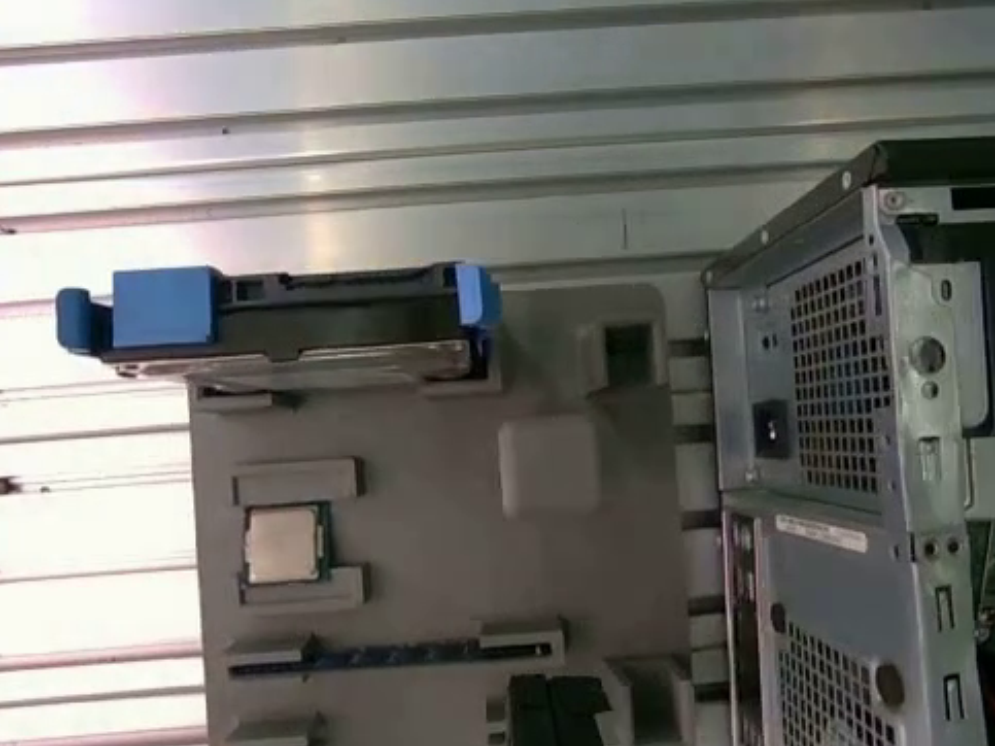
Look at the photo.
Measured across, the processor chip comes to 1.5 inches.
From the look of it, the holder is 14.4 inches from the camera.
The holder at pixel [443, 573] and the disk at pixel [287, 318] are 7.0 inches apart.
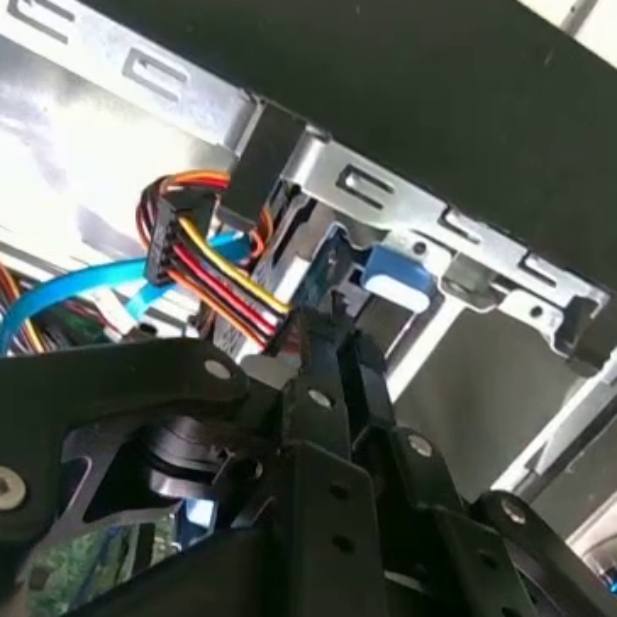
Measured across, the blue carrier comes to 0.5 inches.
From the look of it, the blue carrier is 6.2 inches from the camera.
